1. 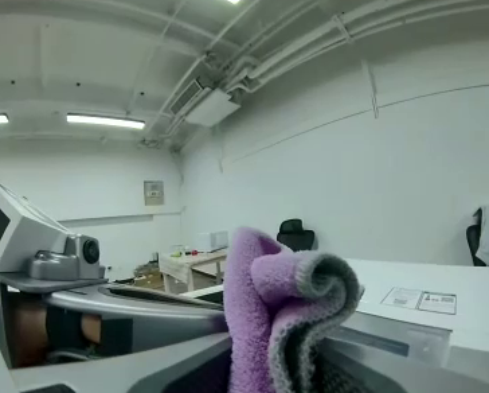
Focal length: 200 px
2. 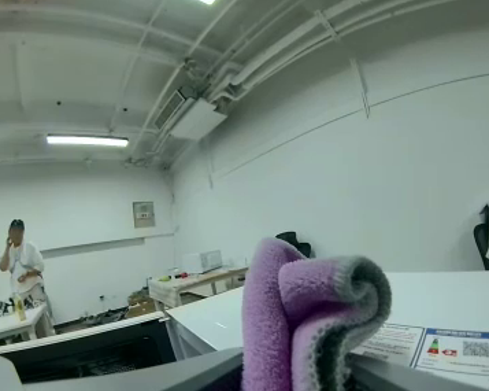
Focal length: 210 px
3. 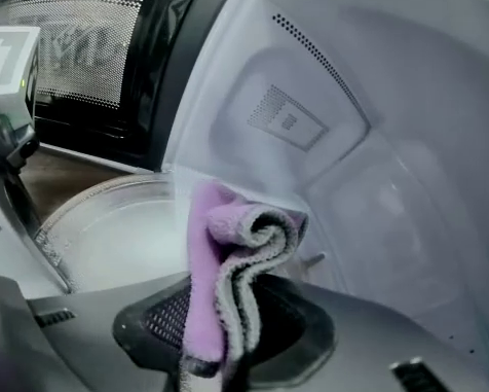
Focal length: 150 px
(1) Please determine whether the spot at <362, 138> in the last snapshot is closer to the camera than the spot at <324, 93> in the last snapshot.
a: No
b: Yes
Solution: a
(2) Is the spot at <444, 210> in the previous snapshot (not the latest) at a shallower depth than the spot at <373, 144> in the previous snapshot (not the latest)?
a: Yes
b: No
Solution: a
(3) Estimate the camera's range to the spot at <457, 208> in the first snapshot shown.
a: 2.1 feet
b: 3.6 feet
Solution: b
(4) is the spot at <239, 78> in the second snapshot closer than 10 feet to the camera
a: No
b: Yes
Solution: b
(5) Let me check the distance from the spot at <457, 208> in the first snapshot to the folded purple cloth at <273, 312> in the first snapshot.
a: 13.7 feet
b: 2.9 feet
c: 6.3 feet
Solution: c
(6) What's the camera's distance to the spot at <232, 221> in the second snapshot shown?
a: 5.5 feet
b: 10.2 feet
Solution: b
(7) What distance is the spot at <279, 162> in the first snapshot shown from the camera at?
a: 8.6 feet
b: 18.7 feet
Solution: a
